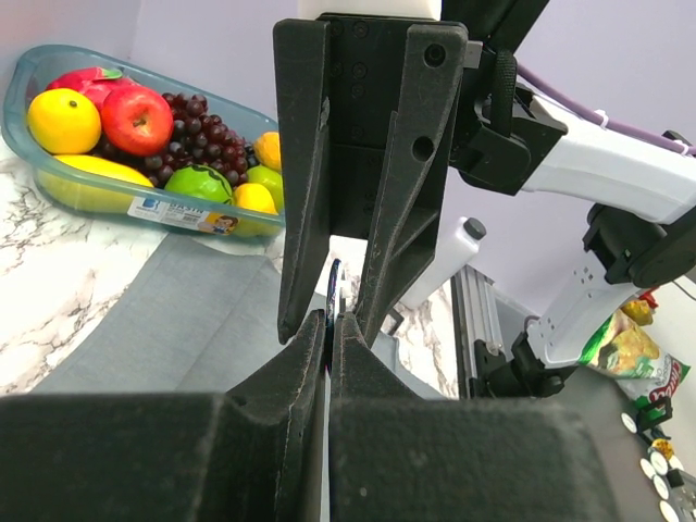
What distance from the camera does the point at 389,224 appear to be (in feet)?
0.515

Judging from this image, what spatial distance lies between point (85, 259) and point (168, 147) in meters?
0.184

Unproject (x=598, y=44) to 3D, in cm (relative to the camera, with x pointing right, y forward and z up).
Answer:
(37.7, 64.0, 33.8)

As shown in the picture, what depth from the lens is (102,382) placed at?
0.388 meters

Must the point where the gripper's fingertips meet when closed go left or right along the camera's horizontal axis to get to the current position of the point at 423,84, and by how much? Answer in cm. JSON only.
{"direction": "right", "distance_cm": 3.3}

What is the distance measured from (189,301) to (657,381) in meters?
0.979

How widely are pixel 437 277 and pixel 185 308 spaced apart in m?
0.383

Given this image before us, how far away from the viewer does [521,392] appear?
25.57 inches

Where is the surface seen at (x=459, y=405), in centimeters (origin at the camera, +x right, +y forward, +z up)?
(0.9, 3.4, -1.1)

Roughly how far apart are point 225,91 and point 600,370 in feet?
3.180

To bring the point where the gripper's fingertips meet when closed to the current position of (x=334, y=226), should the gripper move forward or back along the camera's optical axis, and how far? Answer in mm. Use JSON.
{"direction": "forward", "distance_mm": 71}

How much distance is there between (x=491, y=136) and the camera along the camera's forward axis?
10.20 inches

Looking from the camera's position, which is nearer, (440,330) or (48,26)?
(48,26)

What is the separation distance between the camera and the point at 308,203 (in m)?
0.166

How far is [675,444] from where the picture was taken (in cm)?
93.0

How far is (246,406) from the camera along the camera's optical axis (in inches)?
2.76

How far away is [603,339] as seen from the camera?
0.930 metres

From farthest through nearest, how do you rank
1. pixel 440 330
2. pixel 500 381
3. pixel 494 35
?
pixel 440 330 → pixel 500 381 → pixel 494 35

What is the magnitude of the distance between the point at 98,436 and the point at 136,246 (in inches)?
20.74

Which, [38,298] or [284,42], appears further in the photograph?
[38,298]

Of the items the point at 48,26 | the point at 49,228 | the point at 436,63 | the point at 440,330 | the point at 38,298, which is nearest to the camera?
the point at 436,63

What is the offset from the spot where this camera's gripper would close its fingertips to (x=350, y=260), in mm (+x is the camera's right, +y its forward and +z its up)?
(6, 572, 29)

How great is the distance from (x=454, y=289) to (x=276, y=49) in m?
0.745

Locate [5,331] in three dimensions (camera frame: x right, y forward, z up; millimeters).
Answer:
(-305, 372, -57)

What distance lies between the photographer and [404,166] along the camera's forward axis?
158 millimetres

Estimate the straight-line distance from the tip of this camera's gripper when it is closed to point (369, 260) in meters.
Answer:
0.025
